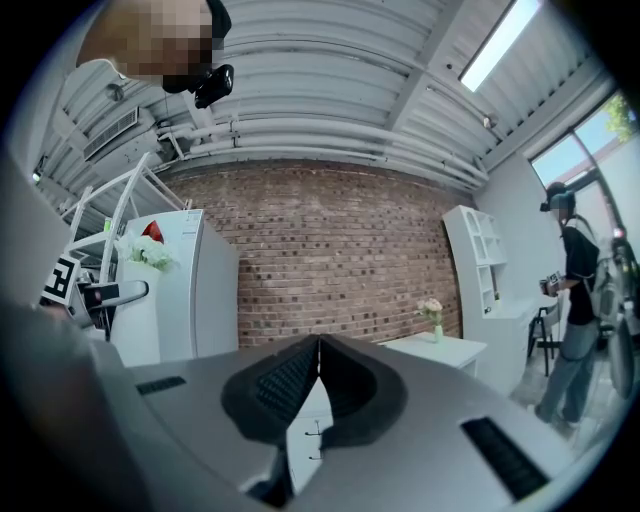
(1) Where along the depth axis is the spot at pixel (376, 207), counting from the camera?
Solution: Around 142.2 centimeters.
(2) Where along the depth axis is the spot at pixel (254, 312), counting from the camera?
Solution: Around 101.3 centimeters.
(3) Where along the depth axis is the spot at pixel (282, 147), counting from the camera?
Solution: Around 122.6 centimeters.
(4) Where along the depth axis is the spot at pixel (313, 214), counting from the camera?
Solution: Around 129.0 centimeters.
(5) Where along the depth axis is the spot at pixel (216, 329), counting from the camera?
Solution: Around 61.6 centimeters.
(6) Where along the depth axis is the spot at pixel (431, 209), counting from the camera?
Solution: Around 157.1 centimeters.
